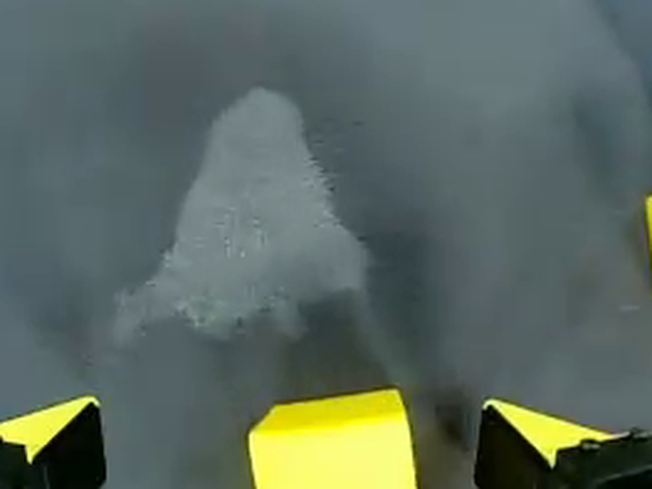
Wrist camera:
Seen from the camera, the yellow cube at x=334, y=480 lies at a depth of 9.1 centimetres.
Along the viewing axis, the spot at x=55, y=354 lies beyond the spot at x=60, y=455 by 4.5 centimetres.
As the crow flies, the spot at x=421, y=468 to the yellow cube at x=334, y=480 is 3.7 centimetres.
